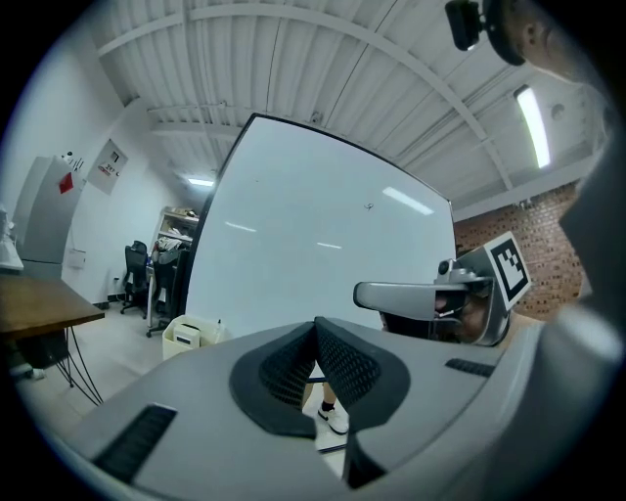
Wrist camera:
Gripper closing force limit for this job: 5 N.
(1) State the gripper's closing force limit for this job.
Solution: 5 N
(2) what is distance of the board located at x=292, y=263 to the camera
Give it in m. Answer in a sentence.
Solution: The z-distance from the camera to the board located at x=292, y=263 is 0.380 m.
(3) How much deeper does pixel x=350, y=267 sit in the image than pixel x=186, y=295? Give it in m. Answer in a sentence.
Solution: Relative to pixel x=186, y=295, pixel x=350, y=267 is further back by 0.142 m.
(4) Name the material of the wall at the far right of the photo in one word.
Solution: Brick
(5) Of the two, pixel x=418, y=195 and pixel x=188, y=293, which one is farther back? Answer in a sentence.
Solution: Depth comparison of pixel x=418, y=195 and pixel x=188, y=293: the farther is pixel x=418, y=195.
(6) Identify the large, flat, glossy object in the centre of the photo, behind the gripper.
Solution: A whiteboard
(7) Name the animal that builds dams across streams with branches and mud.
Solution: The beaver
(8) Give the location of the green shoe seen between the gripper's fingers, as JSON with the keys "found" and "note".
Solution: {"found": false, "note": "The shoe seen between the gripper's fingers is white, not green."}
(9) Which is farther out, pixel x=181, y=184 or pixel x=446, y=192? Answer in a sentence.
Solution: When pixel x=181, y=184 and pixel x=446, y=192 are compared by camera distance, the farther is pixel x=181, y=184.
